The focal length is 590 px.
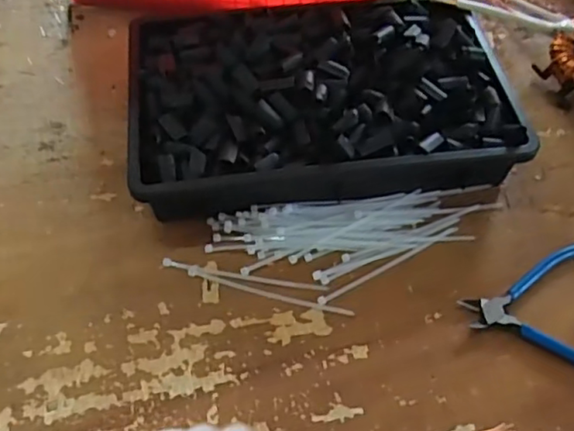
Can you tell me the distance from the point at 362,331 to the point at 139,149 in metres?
0.25

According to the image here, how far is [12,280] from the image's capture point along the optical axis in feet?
1.68

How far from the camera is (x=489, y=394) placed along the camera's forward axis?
1.497 feet

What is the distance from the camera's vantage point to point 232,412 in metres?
0.45

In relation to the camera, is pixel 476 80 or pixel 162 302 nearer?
pixel 162 302

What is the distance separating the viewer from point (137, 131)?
537 mm

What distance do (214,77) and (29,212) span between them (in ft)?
0.71

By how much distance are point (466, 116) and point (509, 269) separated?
14.9 cm

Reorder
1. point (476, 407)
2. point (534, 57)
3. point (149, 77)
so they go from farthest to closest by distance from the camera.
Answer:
point (534, 57)
point (149, 77)
point (476, 407)

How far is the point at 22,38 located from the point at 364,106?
432 millimetres

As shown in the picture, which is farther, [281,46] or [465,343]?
[281,46]

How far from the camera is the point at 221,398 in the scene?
0.46m

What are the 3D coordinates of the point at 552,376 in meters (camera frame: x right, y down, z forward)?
(0.212, 0.128, 0.461)

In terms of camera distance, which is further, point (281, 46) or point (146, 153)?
point (281, 46)

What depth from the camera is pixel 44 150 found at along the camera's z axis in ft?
1.98

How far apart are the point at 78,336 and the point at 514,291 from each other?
14.57 inches

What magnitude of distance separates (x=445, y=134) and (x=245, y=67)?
20.4cm

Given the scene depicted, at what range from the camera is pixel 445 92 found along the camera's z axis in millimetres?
568

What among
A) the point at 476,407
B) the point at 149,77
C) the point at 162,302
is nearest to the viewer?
the point at 476,407

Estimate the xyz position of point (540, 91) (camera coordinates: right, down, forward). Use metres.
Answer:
(0.286, -0.140, 0.660)

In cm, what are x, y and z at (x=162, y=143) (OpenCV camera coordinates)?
(-11.1, -6.4, 52.6)

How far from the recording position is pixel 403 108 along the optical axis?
557 mm

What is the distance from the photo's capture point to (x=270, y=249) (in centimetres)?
53.0
